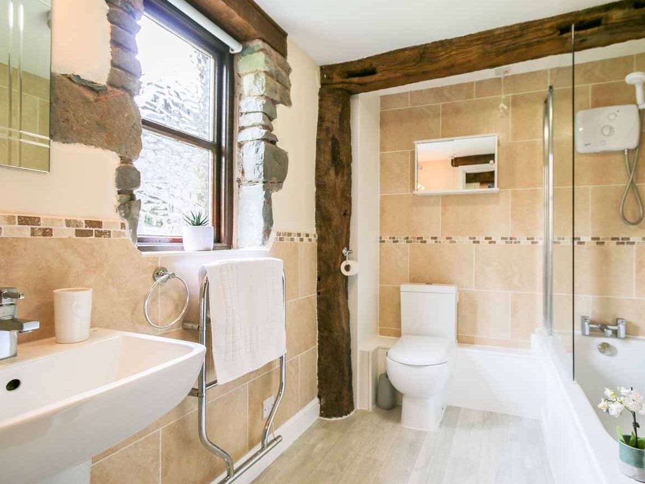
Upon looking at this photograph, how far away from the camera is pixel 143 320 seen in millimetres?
1334

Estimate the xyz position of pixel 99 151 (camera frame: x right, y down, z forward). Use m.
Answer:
(-0.71, -0.29, 1.22)

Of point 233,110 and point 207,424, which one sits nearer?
point 207,424

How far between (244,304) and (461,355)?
169cm

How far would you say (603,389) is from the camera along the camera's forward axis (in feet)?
4.85

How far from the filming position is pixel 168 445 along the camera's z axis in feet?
4.61

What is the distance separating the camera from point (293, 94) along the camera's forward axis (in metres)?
2.18

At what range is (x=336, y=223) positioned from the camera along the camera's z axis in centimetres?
241

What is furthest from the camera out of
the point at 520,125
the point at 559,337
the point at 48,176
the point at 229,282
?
the point at 520,125

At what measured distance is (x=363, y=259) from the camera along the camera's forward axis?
8.59 ft

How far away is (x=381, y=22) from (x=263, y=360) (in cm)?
183

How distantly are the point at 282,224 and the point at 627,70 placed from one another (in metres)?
1.82

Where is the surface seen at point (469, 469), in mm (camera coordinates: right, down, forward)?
(760, 1170, 1809)

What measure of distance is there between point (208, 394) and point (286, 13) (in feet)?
6.18

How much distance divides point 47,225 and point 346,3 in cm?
160

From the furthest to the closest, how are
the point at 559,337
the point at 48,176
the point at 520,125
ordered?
the point at 520,125 → the point at 559,337 → the point at 48,176

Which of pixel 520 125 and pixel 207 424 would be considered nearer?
pixel 207 424

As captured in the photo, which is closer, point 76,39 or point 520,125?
point 76,39

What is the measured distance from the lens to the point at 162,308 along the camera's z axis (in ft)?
4.63

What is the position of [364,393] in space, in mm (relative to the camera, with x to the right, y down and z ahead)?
(302, 1063, 2518)

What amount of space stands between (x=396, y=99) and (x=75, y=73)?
2.28m

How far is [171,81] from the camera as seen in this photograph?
5.60 feet

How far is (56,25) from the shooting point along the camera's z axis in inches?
43.6
